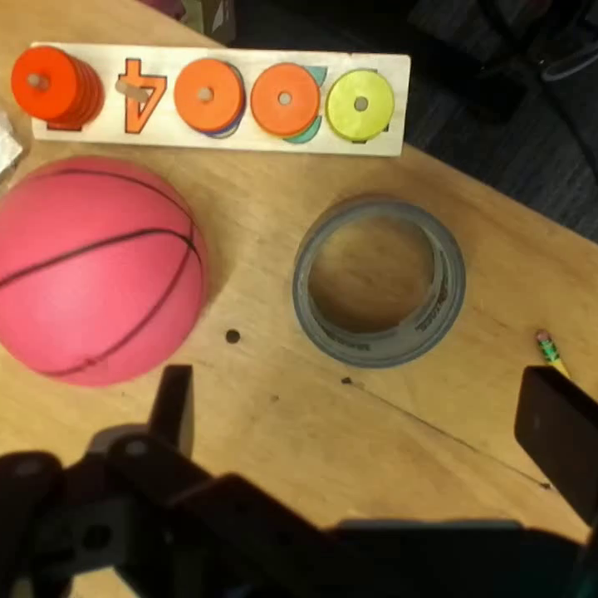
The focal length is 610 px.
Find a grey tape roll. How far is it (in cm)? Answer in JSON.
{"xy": [378, 282], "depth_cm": 37.3}
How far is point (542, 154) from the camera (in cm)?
117.3
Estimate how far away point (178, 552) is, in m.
0.10
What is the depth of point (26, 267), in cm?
27.4
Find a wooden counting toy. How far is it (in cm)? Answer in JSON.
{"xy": [220, 100], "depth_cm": 32.5}
